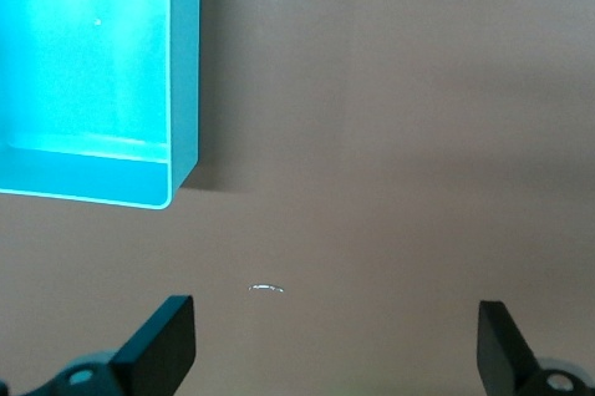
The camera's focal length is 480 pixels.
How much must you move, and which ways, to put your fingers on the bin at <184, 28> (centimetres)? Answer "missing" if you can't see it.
16.7 to the left, 14.8 up, 31.5 forward

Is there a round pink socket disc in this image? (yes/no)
no

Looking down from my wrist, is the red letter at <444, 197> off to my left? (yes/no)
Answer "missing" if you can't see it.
missing

